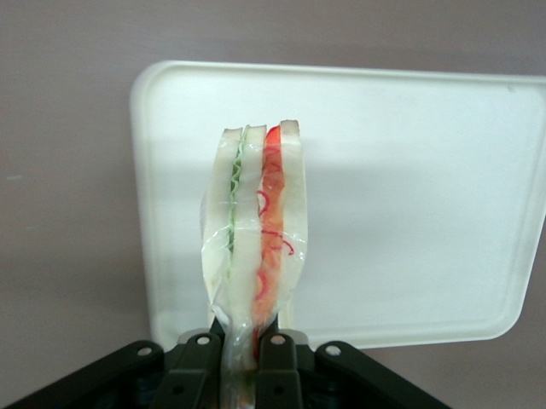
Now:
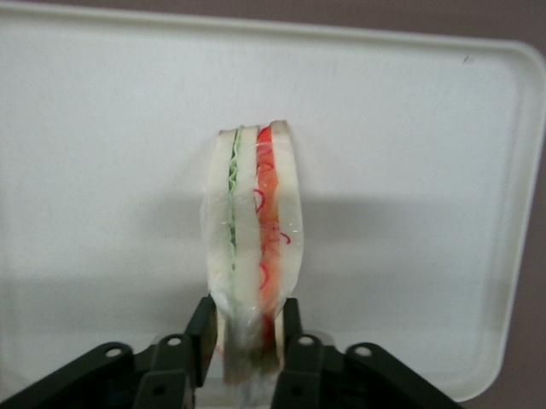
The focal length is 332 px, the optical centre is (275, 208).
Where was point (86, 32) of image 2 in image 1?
[235, 78]
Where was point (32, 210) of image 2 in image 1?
[190, 212]
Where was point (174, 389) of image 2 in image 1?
on the gripper
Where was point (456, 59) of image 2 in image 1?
[502, 89]
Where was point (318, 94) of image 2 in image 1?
[401, 119]
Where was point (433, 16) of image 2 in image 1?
[487, 58]
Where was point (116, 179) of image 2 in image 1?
hidden
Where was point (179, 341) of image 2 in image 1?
on the gripper
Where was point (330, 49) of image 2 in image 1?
[411, 86]
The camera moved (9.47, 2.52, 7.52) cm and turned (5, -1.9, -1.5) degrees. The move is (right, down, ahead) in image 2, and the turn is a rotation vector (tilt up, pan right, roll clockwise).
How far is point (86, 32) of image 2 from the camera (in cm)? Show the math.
Same point in image 1: (235, 78)
Lens distortion: small
Without the rotation = (235, 78) rotated by (-5, 1.9, 1.5) degrees = (250, 110)
Shift in x = 250 - 86 = 164 px
Pixels from centre = 250 - 275 = -25 px
Depth = (focal length * move right - pixels from centre * move ahead) / shift = (332 * 9.47 - (-25) * 7.52) / 164 = (3144.04 - (-188)) / 164 = 3332.04 / 164 = 20.3 cm
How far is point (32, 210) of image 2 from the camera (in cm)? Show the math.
Same point in image 1: (190, 212)
Lens distortion: small
Without the rotation = (190, 212) rotated by (-5, 1.9, 1.5) degrees = (201, 239)
Shift in x = 201 - 32 = 169 px
Pixels from centre = 201 - 275 = -74 px
Depth = (focal length * move right - pixels from centre * move ahead) / shift = (332 * 9.47 - (-74) * 7.52) / 169 = (3144.04 - (-556.48)) / 169 = 3700.52 / 169 = 21.9 cm
